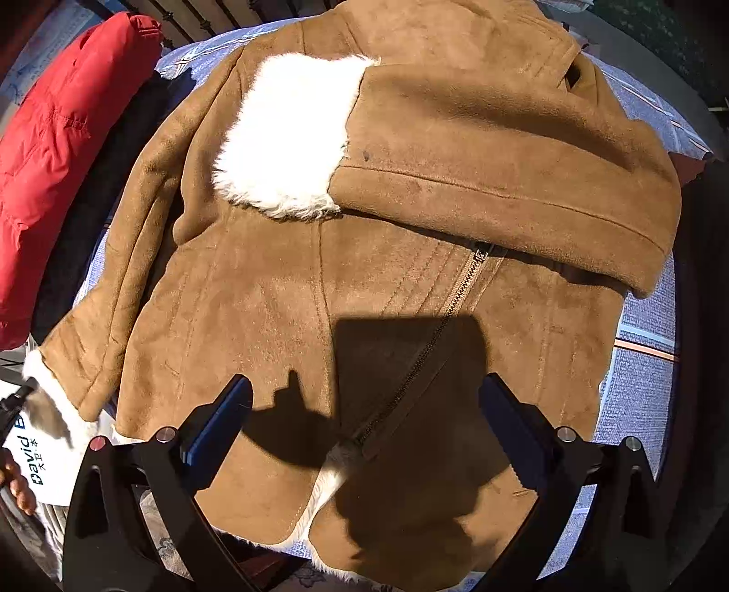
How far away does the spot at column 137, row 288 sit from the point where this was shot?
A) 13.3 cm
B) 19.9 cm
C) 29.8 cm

B

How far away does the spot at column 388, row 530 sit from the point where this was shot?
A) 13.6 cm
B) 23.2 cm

A

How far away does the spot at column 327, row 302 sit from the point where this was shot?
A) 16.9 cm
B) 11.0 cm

A

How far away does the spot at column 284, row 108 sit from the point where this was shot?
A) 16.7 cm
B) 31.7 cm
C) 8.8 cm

A

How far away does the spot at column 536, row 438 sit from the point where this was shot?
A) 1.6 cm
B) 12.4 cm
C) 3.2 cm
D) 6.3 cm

D

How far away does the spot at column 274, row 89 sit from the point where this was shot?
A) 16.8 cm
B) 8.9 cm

A

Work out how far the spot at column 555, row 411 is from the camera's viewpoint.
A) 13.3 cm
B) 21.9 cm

A

